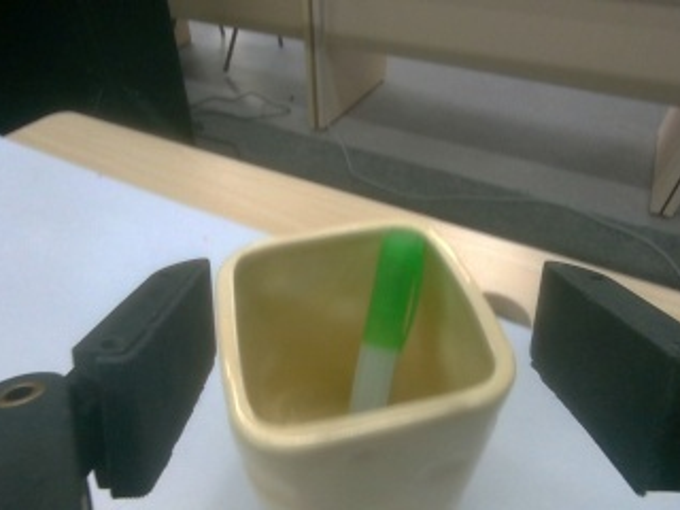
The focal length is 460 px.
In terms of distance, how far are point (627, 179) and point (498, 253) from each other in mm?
1547

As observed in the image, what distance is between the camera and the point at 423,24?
4.523 ft

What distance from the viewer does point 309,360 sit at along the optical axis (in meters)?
0.212

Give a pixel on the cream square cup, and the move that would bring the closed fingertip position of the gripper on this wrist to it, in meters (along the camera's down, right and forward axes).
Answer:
(366, 423), offset (0.037, 0.000, 0.007)

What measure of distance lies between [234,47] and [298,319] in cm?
258.0

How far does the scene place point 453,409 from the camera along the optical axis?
0.402 feet

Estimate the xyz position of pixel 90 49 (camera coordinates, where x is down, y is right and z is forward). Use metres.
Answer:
(-0.493, -0.601, 1.094)

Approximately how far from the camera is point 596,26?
1.209m

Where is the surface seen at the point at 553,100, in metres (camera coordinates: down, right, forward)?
(-0.673, 0.932, 2.023)

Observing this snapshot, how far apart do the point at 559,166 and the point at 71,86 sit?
1.547m

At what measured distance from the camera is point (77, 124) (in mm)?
524

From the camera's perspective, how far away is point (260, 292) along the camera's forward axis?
0.582 ft

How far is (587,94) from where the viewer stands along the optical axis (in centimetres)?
206.7

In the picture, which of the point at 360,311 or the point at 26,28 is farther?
the point at 26,28

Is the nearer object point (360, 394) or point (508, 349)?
point (508, 349)

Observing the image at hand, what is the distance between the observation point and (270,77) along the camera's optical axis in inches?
85.83

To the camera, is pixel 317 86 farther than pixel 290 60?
No

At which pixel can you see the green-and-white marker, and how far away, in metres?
(392, 319), 0.164 metres

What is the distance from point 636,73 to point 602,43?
12.4cm
